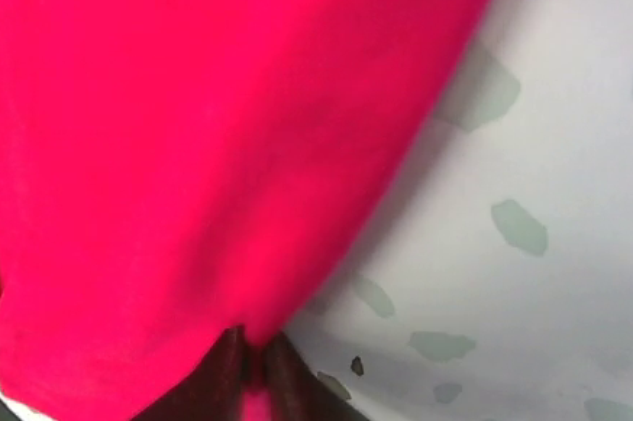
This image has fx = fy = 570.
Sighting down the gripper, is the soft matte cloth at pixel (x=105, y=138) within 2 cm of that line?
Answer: No
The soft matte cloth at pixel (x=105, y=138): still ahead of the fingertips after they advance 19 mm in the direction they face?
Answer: Yes
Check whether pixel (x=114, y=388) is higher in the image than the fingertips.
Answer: No
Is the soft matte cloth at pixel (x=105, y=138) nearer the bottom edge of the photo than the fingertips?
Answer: No
